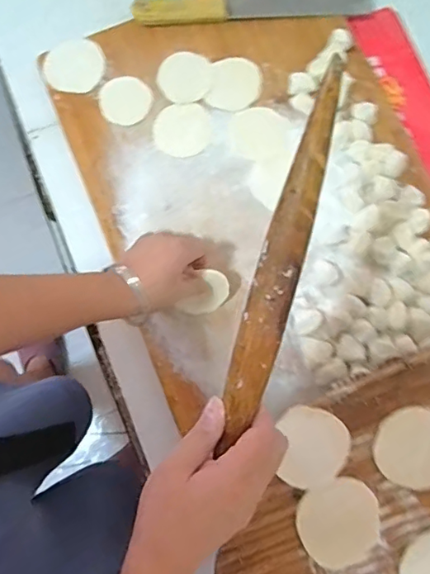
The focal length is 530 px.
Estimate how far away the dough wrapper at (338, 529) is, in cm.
43.5
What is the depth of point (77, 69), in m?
0.644
